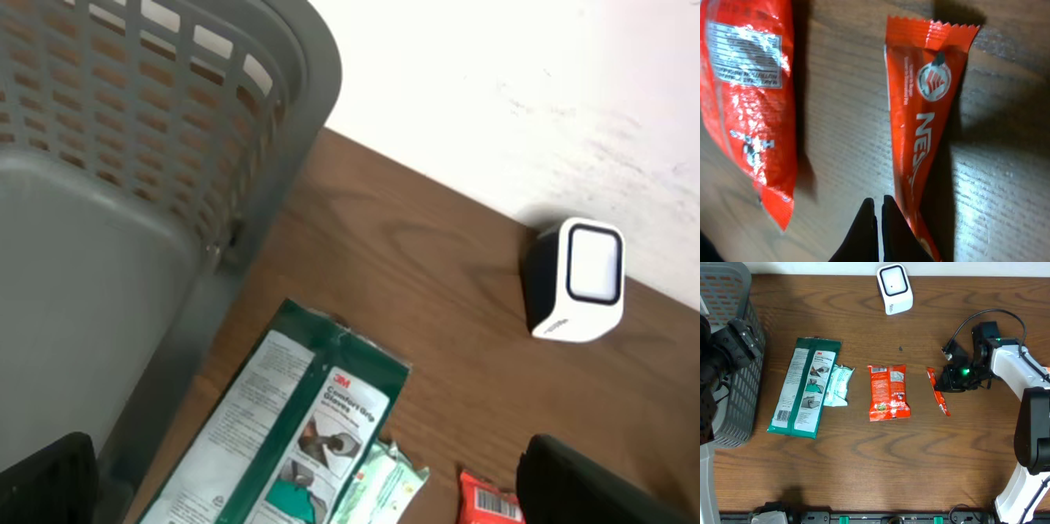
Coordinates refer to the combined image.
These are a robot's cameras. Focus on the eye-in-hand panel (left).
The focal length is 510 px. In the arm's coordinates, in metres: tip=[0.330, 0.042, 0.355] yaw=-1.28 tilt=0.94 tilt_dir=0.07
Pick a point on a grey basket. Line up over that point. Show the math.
Grey basket: pixel (35, 235)
Spot straight below the gripper: (169, 510)
Offset right in the image ≈ -0.141 m
Offset up in the image ≈ 0.212 m
Image right, in the arm's axes = (cos(yaw), sin(yaw)) = (cos(-1.28), sin(-1.28)) = (0.287, -0.958)
Image up, in the arm's axes = (-sin(yaw), cos(yaw)) = (0.958, 0.287)
Move = offset right × image right + offset up × image up = -0.141 × (0.287, -0.958) + 0.212 × (0.958, 0.287) = (0.163, 0.196) m
New position = tip + move = (0.330, 0.042) + (0.163, 0.196) = (0.493, 0.238) m
Length of the move = √(0.163² + 0.196²) = 0.255 m
Lined up already (within 0.02 m)? 0.255 ≥ 0.02, so no
